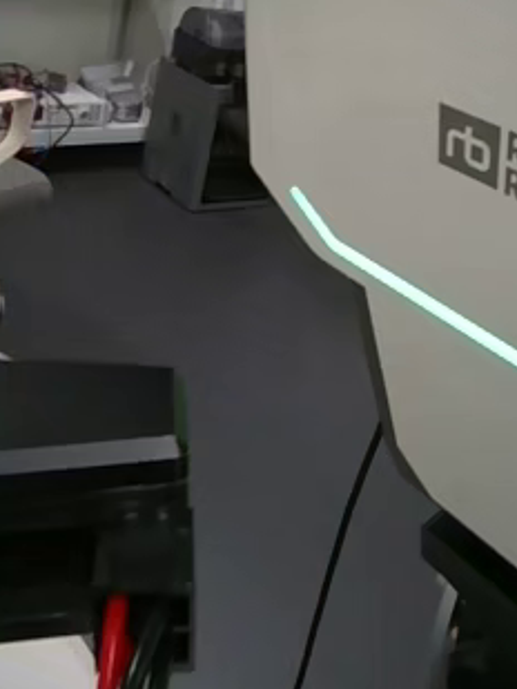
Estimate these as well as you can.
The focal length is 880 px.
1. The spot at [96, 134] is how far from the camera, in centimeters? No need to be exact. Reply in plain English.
The camera is separated from the spot at [96, 134] by 339 centimeters.
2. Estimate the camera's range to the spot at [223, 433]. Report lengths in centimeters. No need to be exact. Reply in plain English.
The spot at [223, 433] has a depth from the camera of 218 centimeters.
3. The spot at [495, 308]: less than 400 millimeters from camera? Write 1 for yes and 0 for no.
1
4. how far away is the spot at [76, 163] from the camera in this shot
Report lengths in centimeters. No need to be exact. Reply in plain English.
The z-distance from the camera to the spot at [76, 163] is 355 centimeters.
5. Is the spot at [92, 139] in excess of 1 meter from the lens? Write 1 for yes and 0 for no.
1
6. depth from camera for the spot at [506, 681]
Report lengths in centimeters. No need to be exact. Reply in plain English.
The spot at [506, 681] appears at a camera distance of 42 centimeters.
